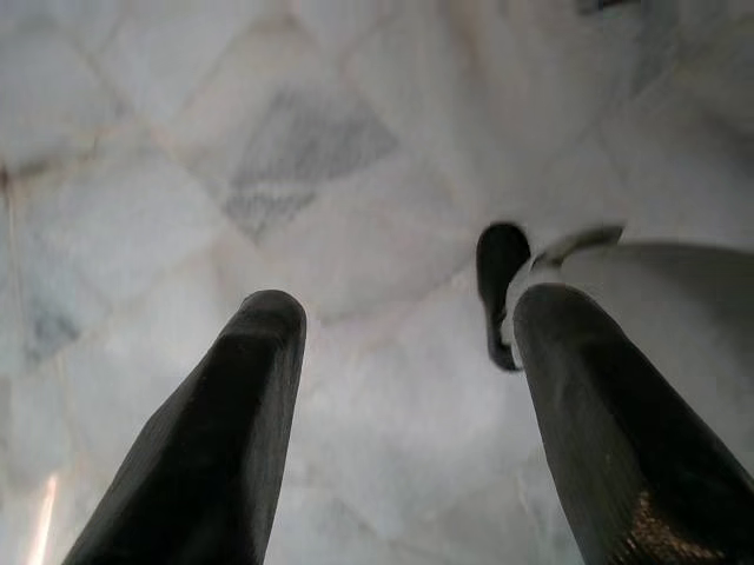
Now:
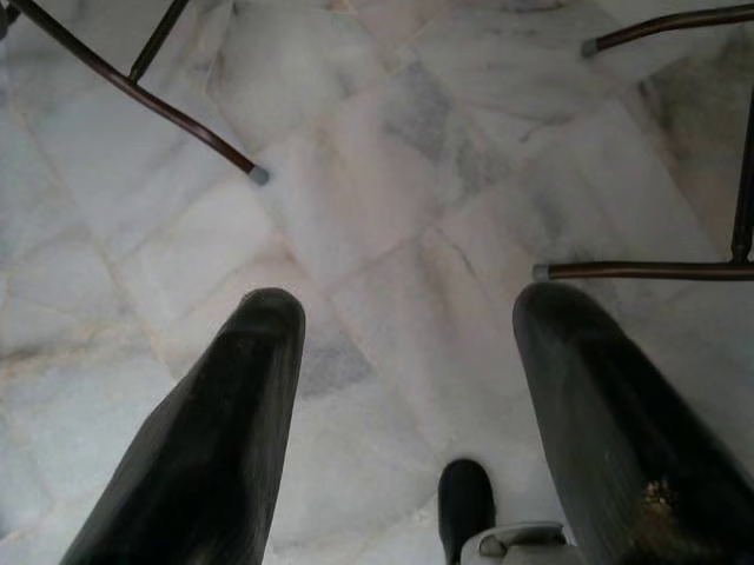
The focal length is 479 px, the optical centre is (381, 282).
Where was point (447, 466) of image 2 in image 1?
[484, 232]
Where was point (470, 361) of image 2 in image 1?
[504, 121]
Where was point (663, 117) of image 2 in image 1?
out of view
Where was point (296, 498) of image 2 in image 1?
[336, 277]
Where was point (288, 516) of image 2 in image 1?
[330, 293]
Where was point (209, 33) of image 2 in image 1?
out of view
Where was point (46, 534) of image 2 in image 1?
[113, 330]
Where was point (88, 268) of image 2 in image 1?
[67, 66]
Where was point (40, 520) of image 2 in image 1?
[104, 320]
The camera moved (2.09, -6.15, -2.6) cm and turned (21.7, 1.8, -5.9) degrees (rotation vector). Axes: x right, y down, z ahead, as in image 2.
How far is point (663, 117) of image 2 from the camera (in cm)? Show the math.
Match in image 1: out of view, so can't triangulate
Depth ≈ 80.5 cm
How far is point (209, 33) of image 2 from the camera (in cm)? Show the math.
Match in image 1: out of view, so can't triangulate
Depth ≈ 88.0 cm
